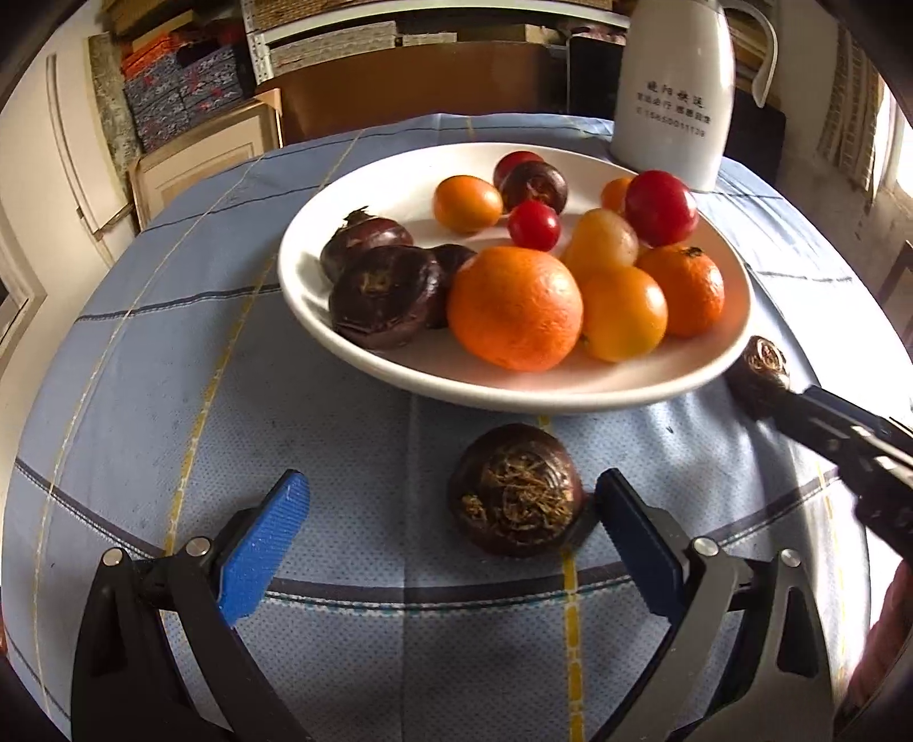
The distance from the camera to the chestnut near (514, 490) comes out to 9 cm.
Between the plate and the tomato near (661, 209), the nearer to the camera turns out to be the tomato.
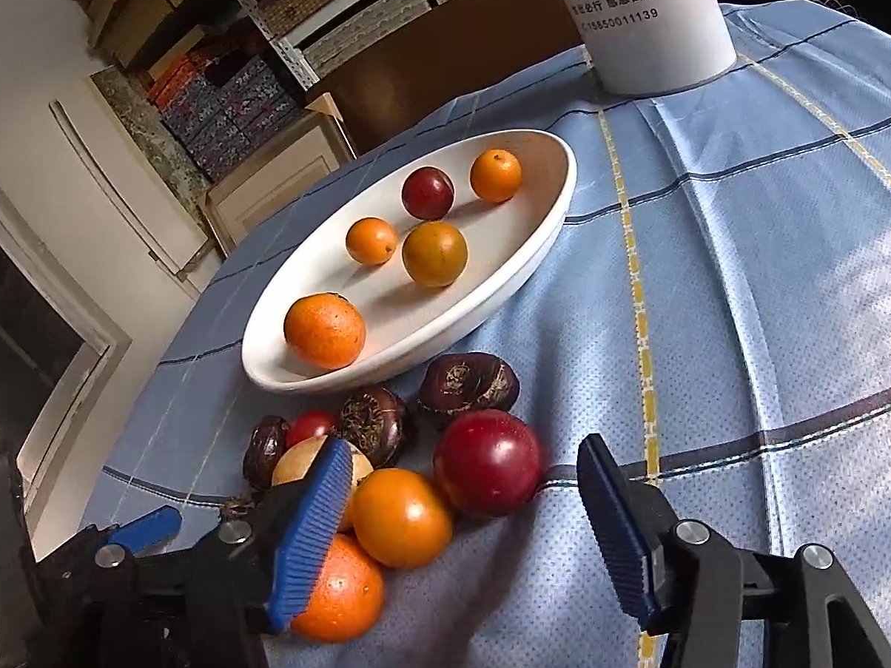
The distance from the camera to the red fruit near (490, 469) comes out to 14 cm.
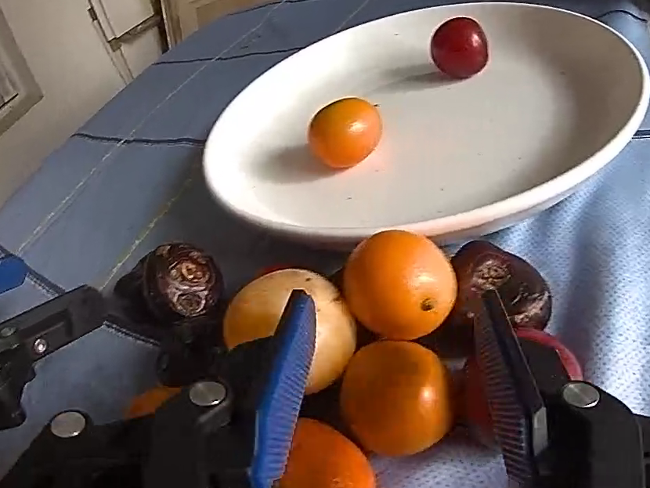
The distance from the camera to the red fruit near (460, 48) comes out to 30 cm.
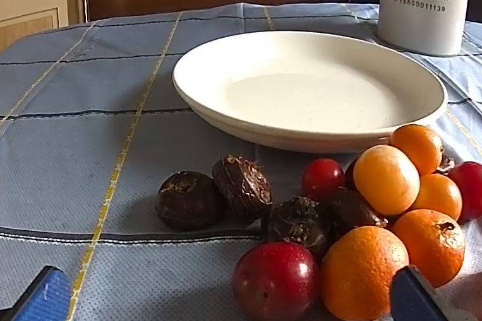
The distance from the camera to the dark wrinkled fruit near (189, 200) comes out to 23 cm.
